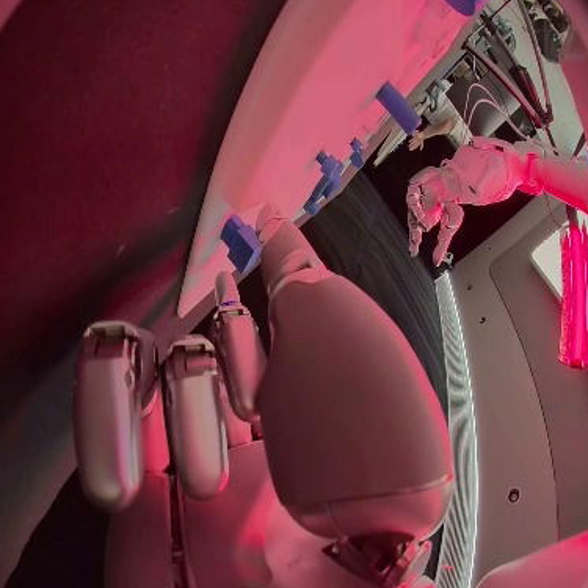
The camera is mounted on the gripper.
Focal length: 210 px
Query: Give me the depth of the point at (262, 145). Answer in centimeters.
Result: 7.9 centimeters
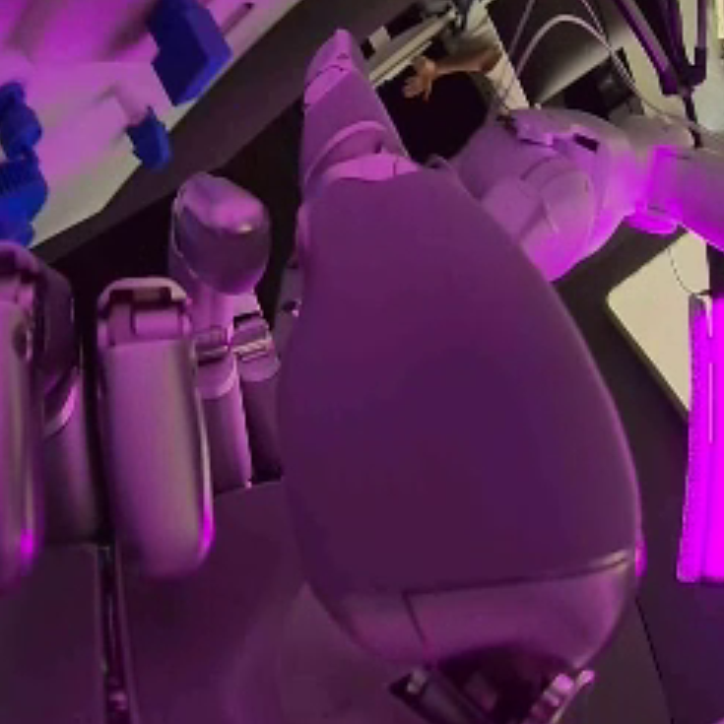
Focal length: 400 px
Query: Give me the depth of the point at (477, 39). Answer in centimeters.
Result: 136.3 centimeters
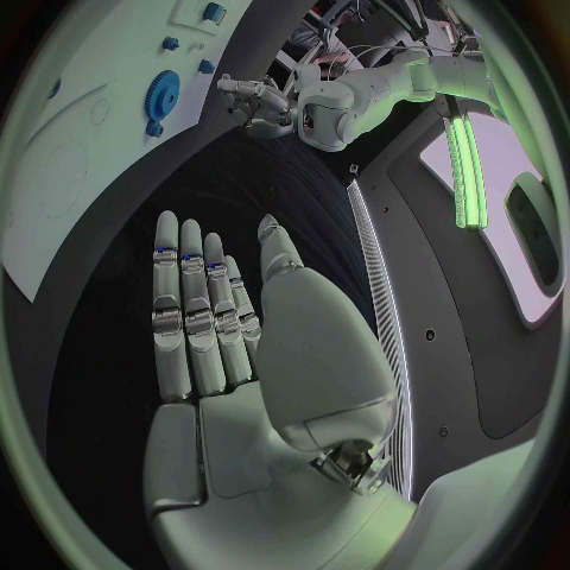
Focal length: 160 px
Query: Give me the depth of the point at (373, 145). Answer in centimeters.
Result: 206.4 centimeters
